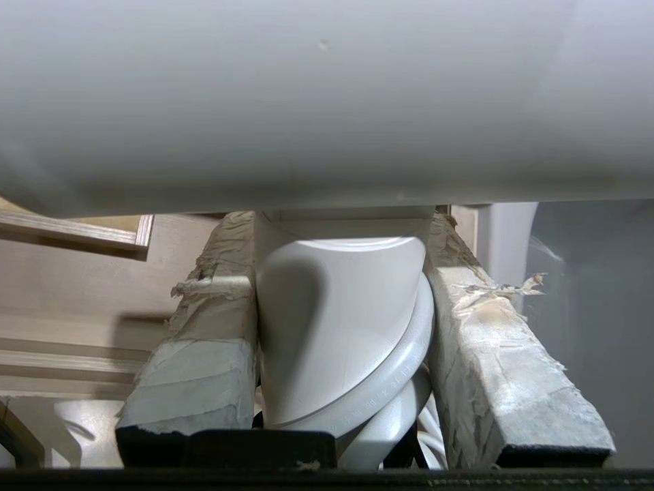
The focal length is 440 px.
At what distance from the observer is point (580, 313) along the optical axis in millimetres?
1103

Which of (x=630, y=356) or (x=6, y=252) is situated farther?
(x=630, y=356)

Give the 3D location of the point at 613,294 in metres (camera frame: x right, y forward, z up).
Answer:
(0.666, 1.048, -0.116)

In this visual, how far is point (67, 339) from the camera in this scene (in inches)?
24.96

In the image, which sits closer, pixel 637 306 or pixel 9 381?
pixel 9 381

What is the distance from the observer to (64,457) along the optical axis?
81.7cm

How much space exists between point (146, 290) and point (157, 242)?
8.0 centimetres

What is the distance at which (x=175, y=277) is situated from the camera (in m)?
0.714

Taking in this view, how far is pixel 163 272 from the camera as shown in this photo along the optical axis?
0.706 meters

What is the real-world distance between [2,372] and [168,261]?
27.5cm

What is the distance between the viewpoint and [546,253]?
1.098 m

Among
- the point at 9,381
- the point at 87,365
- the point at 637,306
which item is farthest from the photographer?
the point at 637,306

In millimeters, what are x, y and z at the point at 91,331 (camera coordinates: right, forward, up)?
(-365, 650, -133)

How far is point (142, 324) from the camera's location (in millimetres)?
685

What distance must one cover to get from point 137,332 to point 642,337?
1.055 meters

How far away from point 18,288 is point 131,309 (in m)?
0.161

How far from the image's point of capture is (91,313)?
65.2 centimetres

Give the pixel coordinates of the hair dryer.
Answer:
[299,102]
